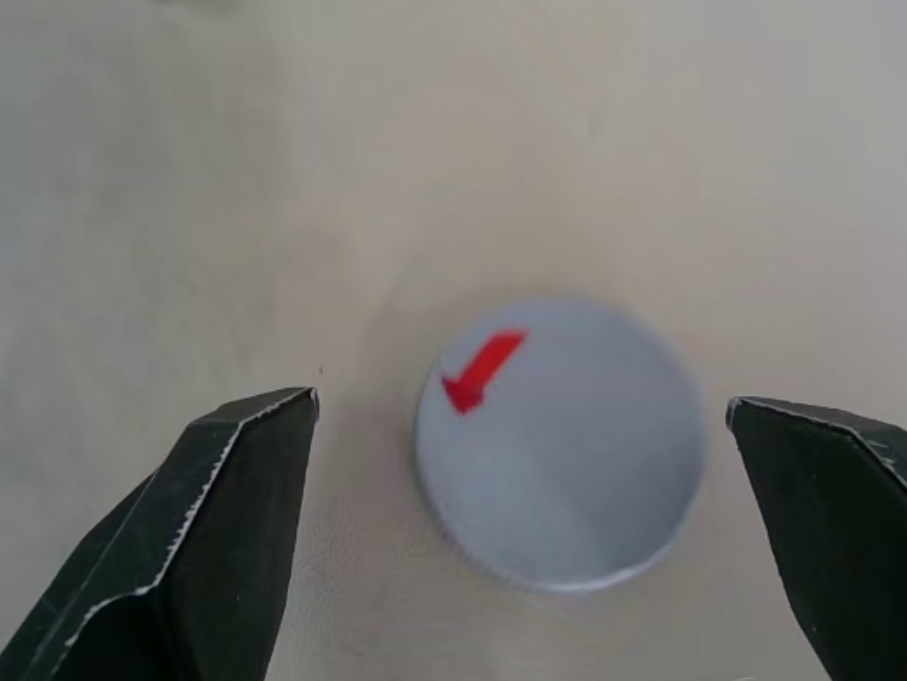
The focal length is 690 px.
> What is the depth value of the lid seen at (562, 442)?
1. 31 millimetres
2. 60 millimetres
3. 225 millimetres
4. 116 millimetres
4
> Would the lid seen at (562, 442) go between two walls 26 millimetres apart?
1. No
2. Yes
1
